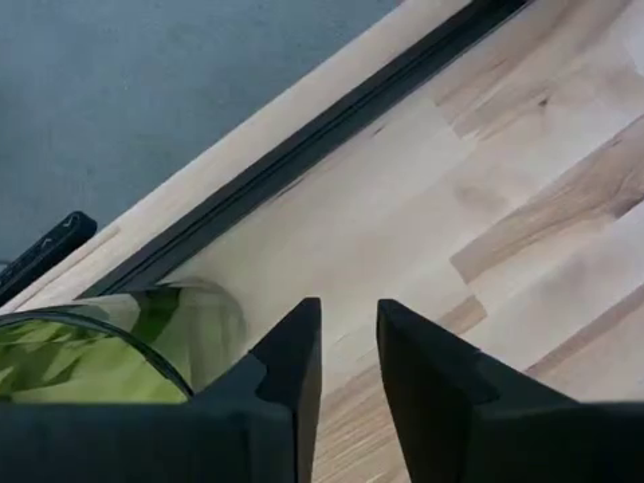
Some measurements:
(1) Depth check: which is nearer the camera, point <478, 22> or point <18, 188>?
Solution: point <478, 22>
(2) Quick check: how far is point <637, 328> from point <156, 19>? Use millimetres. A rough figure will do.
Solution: 1138 millimetres
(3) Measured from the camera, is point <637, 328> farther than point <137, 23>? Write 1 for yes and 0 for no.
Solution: 0
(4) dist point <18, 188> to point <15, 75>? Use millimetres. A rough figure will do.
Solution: 272 millimetres
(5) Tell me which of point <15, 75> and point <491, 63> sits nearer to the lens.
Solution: point <491, 63>
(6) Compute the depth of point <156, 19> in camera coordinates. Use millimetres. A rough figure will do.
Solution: 1041 millimetres
